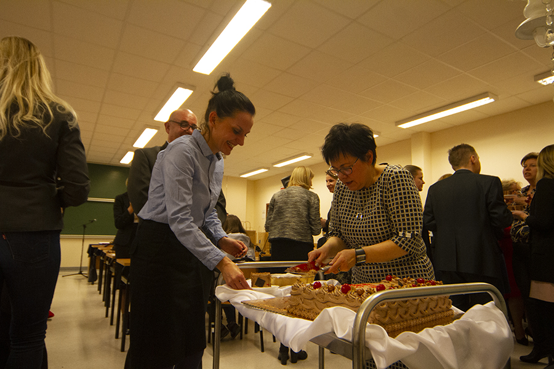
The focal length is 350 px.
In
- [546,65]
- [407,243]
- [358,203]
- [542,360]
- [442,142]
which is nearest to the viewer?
[407,243]

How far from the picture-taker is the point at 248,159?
9.24 meters

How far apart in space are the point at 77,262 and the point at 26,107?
9.57 metres

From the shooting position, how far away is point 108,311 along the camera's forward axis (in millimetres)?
4188

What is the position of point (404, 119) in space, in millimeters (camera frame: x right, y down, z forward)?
(2253, -1145, 6090)

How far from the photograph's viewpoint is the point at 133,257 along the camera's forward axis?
129 cm

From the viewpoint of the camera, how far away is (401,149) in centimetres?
750

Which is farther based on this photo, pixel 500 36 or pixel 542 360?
pixel 500 36

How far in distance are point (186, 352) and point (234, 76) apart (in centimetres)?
375

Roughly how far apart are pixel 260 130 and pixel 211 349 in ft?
14.8

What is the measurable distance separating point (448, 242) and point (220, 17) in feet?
9.22

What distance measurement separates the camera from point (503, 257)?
291 cm

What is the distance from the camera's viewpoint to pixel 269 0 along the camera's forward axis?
3012 mm

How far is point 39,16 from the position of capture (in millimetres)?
3271

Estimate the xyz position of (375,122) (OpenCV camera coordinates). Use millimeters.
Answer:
(1770, -1115, 6223)

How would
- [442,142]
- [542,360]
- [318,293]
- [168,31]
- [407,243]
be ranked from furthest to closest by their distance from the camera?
[442,142] > [168,31] > [542,360] > [407,243] > [318,293]

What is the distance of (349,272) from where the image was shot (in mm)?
1889

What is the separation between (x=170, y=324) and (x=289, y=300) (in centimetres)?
47

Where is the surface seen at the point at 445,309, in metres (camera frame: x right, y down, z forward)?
(0.51, 0.38, 1.04)

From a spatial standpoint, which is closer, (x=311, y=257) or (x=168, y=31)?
(x=311, y=257)

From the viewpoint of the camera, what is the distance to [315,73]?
4.36 meters

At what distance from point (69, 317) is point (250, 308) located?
12.7 ft
